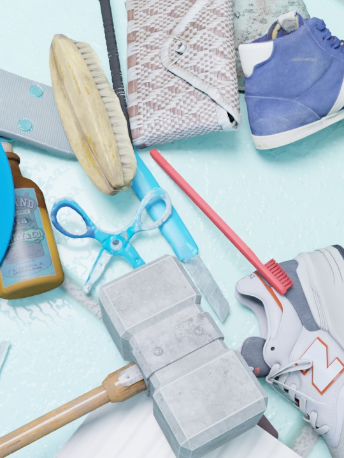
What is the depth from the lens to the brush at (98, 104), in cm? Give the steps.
Edge pixels: (60, 34), (118, 192)
True span across the line of sight ≈ 17.4 cm
Apparent span = √((118 − 60)² + (192 − 34)²) = 168 px
Focal length ≈ 580 px
Distance from the camera = focal length × true span ÷ apparent span = 580 × 17.4 ÷ 168 = 60.1 cm
